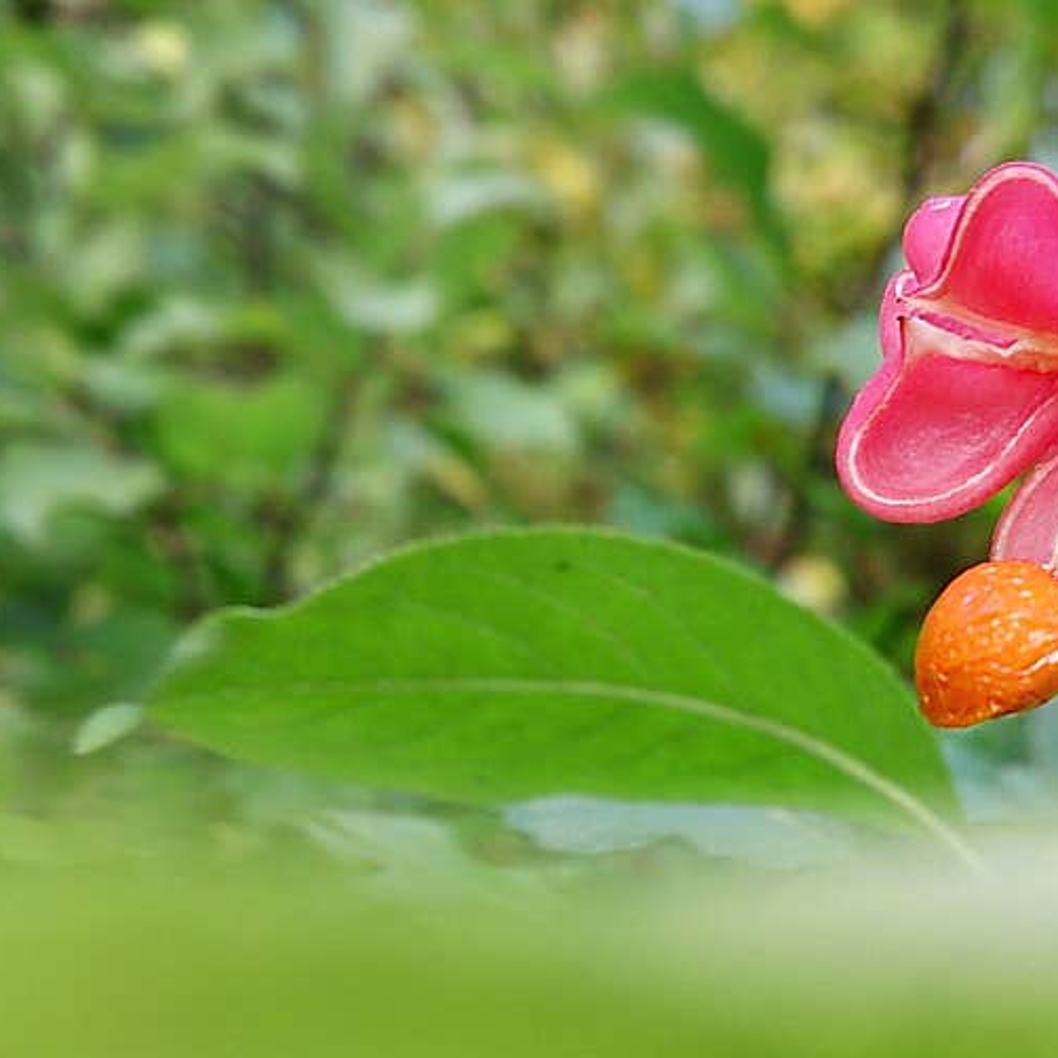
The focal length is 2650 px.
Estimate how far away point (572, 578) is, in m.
0.097
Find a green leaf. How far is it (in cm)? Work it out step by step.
Pixel: (561, 681)
Opposite edges: (175, 656), (915, 713)
Size in pixels = √((915 − 175)² + (713 − 656)²) = 742 px
True size ≈ 2.8 cm
Depth = focal length × true size ÷ size in pixels = 2650 × 2.8 ÷ 742 = 10.0 cm
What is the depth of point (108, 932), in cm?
5.1
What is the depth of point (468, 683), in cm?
9.7
